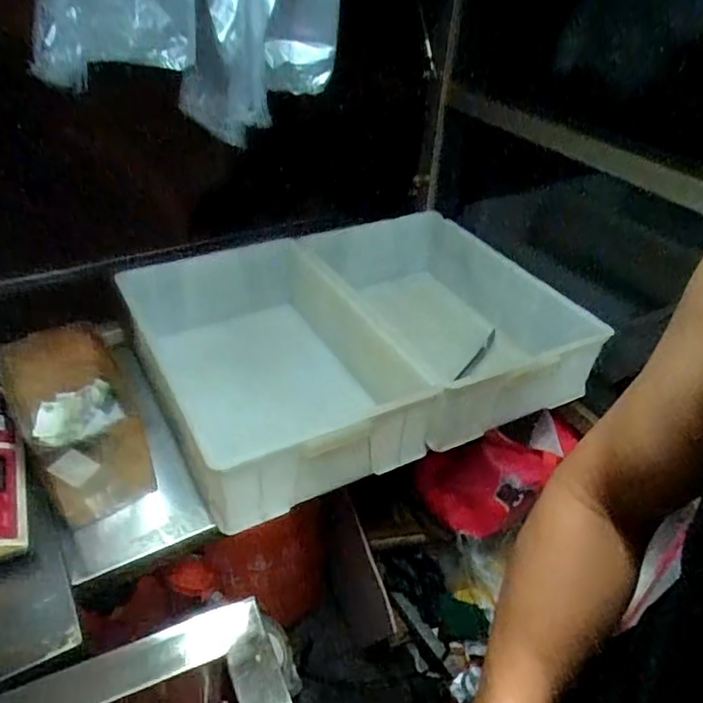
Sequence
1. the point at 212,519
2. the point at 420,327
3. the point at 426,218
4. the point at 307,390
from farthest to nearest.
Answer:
the point at 426,218 → the point at 420,327 → the point at 307,390 → the point at 212,519

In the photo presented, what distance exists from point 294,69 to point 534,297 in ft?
1.84

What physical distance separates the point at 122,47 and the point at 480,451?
2.671 ft

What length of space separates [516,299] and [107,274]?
2.667ft

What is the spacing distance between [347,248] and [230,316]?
25.3 cm

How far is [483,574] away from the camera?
113.0 centimetres

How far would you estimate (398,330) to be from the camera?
1.07 meters

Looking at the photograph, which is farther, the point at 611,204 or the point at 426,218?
the point at 426,218

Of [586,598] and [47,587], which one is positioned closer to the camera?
[586,598]

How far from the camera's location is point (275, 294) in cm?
106.8

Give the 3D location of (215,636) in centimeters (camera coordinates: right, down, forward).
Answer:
(-15.1, 31.5, 65.1)

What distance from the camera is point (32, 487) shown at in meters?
0.74

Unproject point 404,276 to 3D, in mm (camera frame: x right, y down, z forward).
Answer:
(103, -145, 1143)

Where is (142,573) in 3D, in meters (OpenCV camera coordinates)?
(-0.306, 0.325, 0.862)

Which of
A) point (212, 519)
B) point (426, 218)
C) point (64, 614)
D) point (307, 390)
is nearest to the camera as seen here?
point (64, 614)

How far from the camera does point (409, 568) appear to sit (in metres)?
1.18

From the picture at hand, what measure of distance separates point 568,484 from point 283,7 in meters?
0.72

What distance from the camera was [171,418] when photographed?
954 mm

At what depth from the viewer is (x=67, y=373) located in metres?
0.89

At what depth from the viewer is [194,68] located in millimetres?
801

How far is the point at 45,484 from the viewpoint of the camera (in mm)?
753

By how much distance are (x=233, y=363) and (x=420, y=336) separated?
1.098ft

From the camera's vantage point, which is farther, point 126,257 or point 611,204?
point 126,257
